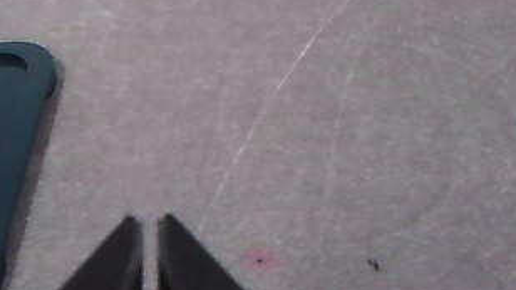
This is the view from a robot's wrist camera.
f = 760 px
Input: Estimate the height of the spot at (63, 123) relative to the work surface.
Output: It's 0.000 m up.
